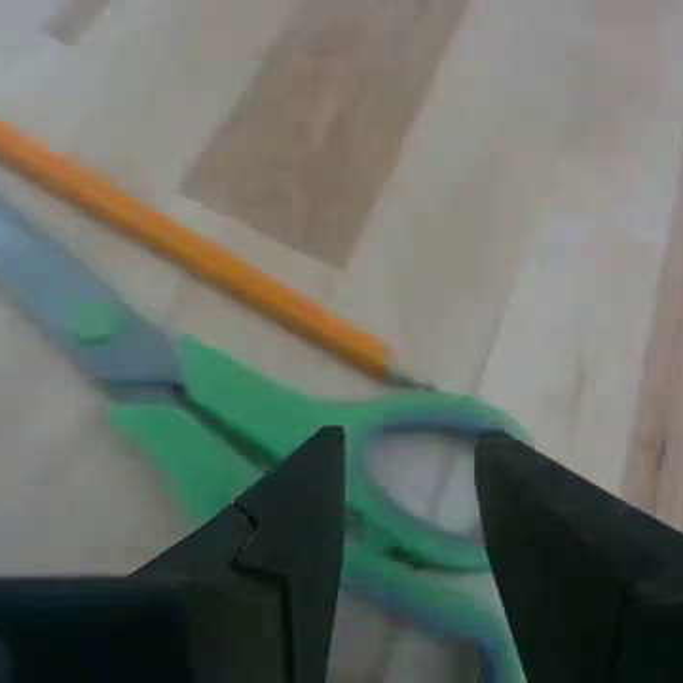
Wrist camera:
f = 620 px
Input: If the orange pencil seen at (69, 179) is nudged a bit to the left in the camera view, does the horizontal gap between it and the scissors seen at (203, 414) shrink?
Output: no
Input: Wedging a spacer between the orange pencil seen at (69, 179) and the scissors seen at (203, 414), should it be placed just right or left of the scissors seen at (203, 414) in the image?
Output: left
